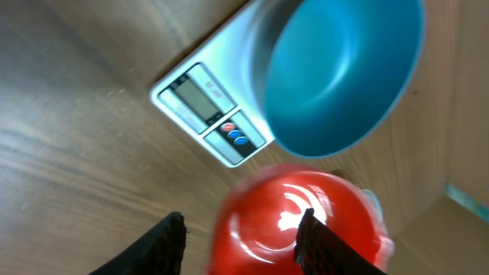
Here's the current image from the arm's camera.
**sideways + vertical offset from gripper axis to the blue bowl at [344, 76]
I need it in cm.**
right by 11.5 cm and up by 1.0 cm

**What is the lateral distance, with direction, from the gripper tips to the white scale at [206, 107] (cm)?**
left by 4.1 cm

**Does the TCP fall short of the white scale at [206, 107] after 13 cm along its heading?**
yep

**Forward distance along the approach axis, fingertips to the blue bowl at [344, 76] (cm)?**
21.7 cm

